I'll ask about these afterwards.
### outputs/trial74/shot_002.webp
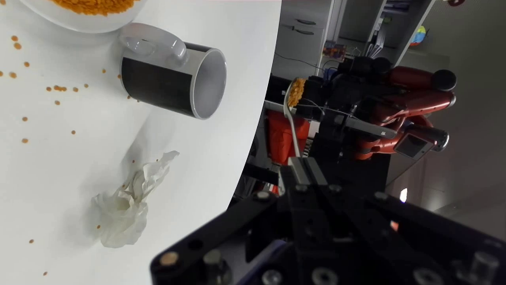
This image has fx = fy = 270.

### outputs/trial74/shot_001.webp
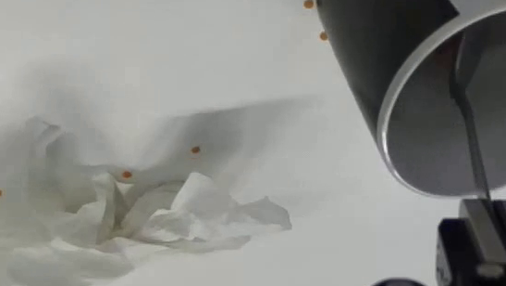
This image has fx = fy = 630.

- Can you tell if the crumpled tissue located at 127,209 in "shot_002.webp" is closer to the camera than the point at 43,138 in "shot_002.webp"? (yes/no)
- no
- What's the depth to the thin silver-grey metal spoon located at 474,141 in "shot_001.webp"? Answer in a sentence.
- I'd estimate 0.8 ft.
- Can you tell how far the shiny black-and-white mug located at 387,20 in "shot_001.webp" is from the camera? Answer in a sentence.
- I'd estimate 0.7 ft.
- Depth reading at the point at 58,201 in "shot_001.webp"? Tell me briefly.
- About 1.1 ft.
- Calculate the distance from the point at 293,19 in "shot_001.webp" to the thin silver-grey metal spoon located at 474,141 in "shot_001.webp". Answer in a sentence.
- I'd say 0.3 ft.
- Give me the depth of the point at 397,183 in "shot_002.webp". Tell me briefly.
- Somewhere near 14.7 ft.
